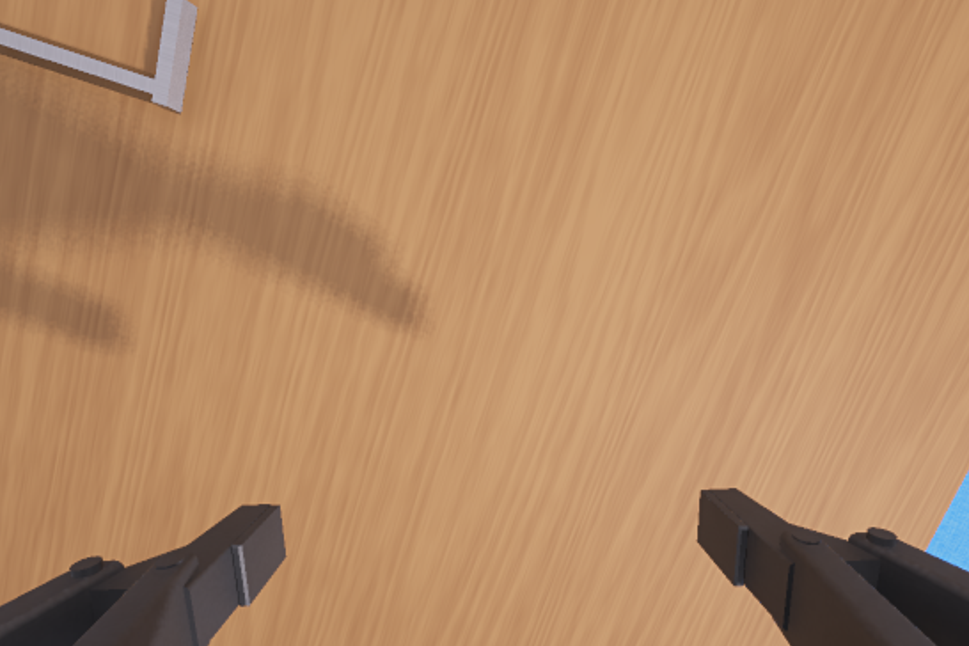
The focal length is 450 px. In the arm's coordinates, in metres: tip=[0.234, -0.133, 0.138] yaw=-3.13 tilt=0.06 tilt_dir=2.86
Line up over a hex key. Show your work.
Hex key: at (82, 61)
Where the gripper would land: (479, 423)
Offset right in the image ≈ -0.127 m
Offset up in the image ≈ 0.135 m
Image right, in the arm's axes = (cos(yaw), sin(yaw)) = (cos(-3.13), sin(-3.13)) = (-1.000, -0.012)
Image up, in the arm's axes = (-sin(yaw), cos(yaw)) = (0.012, -1.000)
Move = offset right × image right + offset up × image up = -0.127 × (-1.000, -0.012) + 0.135 × (0.012, -1.000) = (0.129, -0.133) m
New position = tip + move = (0.234, -0.133) + (0.129, -0.133) = (0.363, -0.266) m
Length of the move = √(0.129² + (-0.133)²) = 0.185 m
Lined up before the move (within 0.02 m)? 0.185 ≥ 0.02, so no
